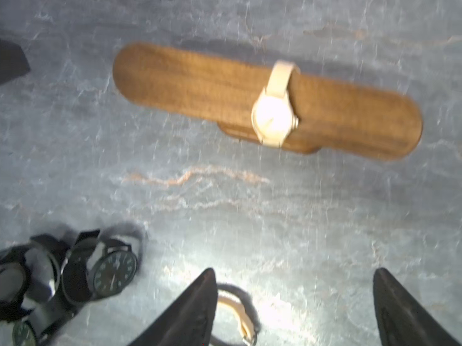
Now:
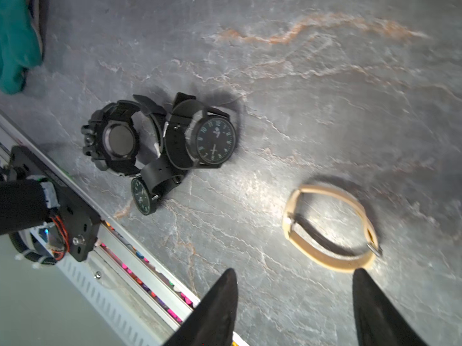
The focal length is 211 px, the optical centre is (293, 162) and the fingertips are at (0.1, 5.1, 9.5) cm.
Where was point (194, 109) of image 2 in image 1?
[97, 241]
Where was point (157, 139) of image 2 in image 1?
[53, 276]
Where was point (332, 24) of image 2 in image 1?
[212, 173]
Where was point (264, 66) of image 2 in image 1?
[163, 201]
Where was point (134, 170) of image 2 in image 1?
[20, 313]
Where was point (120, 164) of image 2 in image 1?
[3, 311]
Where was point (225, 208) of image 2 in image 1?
[125, 330]
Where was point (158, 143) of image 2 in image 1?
[54, 280]
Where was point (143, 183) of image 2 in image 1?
[30, 326]
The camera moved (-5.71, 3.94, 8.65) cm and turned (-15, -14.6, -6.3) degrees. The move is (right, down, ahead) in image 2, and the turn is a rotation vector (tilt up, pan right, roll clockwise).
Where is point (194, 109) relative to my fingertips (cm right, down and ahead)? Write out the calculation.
Match in image 1: (97, 241)
Lens distortion: small, but non-square pixels can throw off triangulation
Depth by eye ≈ 20.2 cm
Right of the camera ≈ -9.4 cm
Down from the camera ≈ -4.7 cm
Offset = (right, down, depth) - fingertips = (-9.4, -4.7, 20.2) - (0.1, 5.1, 9.5) = (-9.5, -9.8, 10.7) cm
If I closed now, would that point be between the fingertips? no
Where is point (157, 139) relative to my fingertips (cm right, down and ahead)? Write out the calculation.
Match in image 1: (53, 276)
Lens distortion: small, but non-square pixels can throw off triangulation
Depth by eye ≈ 20.3 cm
Right of the camera ≈ -13.1 cm
Down from the camera ≈ -2.0 cm
Offset = (right, down, depth) - fingertips = (-13.1, -2.0, 20.3) - (0.1, 5.1, 9.5) = (-13.2, -7.1, 10.8) cm
If I closed now, would that point be between the fingertips? no
